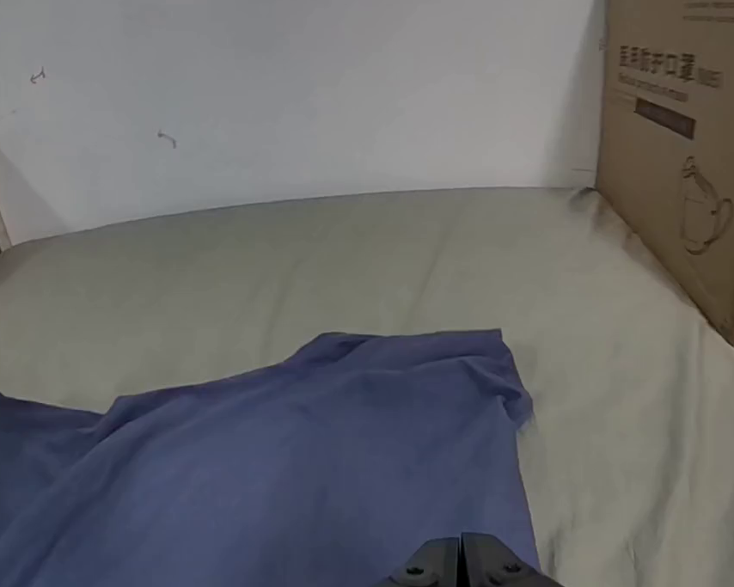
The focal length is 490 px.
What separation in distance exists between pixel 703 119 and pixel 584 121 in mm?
440

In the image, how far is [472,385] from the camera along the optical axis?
435 millimetres

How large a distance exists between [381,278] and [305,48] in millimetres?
543

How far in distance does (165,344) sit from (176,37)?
68.6cm

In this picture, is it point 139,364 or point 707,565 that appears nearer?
point 707,565

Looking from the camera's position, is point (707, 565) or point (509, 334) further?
point (509, 334)

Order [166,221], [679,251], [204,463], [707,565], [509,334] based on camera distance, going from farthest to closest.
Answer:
[166,221] > [679,251] > [509,334] > [204,463] > [707,565]

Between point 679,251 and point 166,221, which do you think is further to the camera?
point 166,221

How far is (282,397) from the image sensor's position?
46.9 cm

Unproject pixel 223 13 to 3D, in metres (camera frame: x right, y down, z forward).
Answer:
(-0.310, -0.559, 0.875)

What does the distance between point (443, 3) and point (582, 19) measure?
277 mm

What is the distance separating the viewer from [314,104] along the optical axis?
955 mm

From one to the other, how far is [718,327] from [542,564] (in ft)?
1.291

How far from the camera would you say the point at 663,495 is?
0.998 ft

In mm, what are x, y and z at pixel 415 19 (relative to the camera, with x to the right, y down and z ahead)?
(72, -531, 855)

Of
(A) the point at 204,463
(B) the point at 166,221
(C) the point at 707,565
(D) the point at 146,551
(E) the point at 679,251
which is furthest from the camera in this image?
(B) the point at 166,221

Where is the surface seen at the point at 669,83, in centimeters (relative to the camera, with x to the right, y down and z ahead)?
(42.2, -31.8, 57.5)

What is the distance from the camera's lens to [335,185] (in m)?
1.034

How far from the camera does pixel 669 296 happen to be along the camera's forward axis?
1.810 ft

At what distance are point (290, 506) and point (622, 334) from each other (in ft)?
1.287

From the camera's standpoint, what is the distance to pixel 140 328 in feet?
2.066

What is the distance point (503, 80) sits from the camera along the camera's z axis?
895mm

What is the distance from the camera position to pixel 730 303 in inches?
17.95
